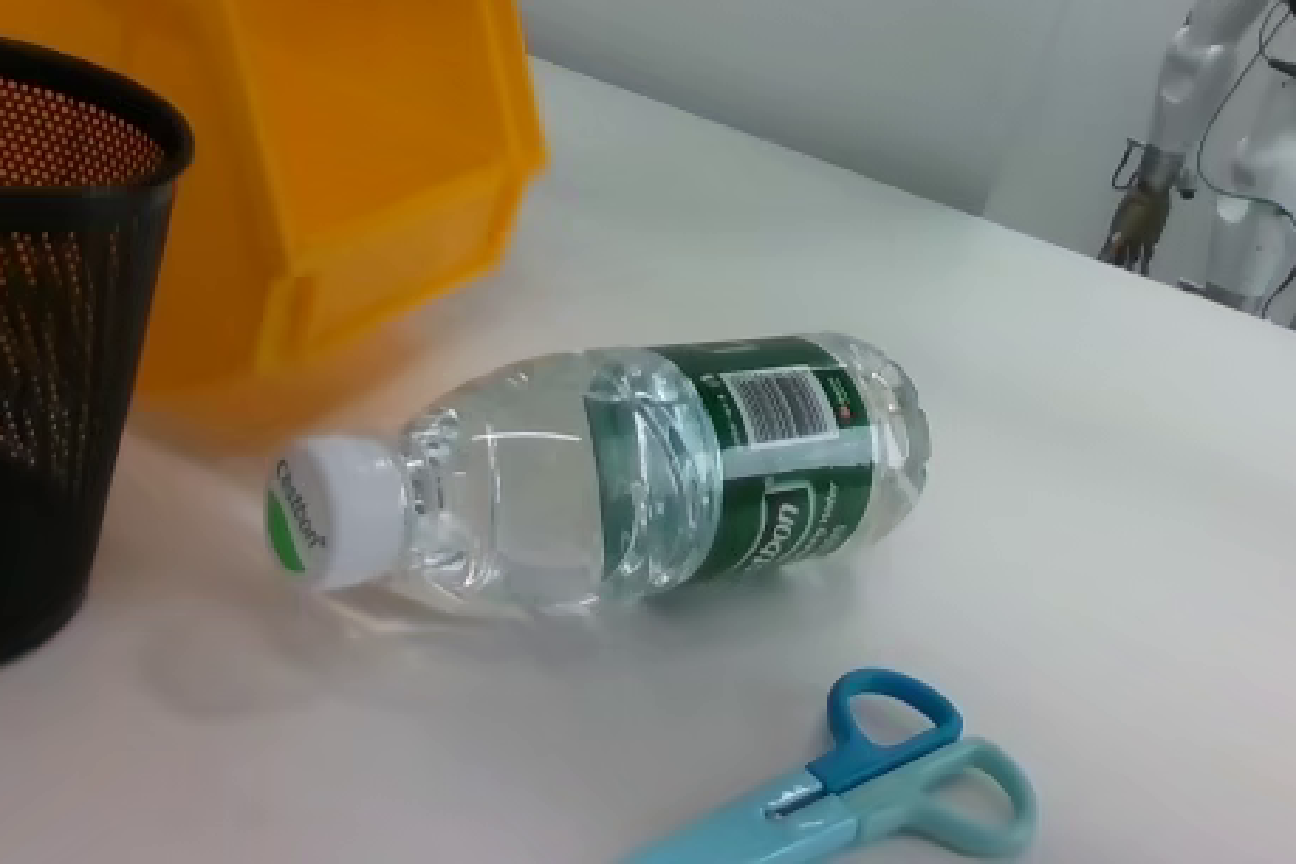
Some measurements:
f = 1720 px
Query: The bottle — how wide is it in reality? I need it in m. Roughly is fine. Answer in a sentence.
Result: From the image, the width of the bottle is estimated at 0.06 meters.
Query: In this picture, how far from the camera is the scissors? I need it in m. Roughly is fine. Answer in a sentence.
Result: Along the camera's viewing axis, the scissors is 0.37 meters out.
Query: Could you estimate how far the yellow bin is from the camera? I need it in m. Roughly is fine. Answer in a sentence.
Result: The yellow bin lies at roughly 0.53 meters from the camera.
